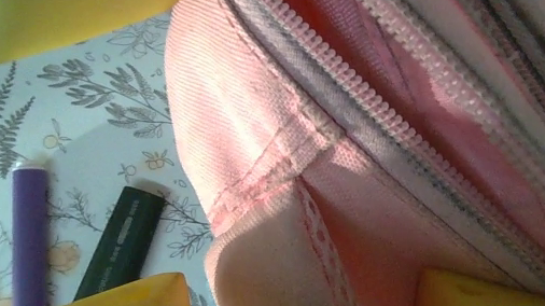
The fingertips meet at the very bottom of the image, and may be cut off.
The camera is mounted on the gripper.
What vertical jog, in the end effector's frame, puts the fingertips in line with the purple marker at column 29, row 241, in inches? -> It's 2.9 in down.
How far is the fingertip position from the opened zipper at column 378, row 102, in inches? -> 1.9 in away.
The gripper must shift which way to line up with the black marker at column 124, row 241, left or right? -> Confirmed: left.
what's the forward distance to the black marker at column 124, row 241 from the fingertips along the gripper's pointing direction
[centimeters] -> It's 10.1 cm.
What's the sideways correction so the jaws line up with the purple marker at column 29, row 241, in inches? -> 5.6 in to the left.
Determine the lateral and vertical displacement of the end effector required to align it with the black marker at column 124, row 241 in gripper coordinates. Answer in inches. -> Move 3.5 in to the left and 2.7 in down.
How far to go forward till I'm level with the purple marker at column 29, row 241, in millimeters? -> Something like 105 mm.
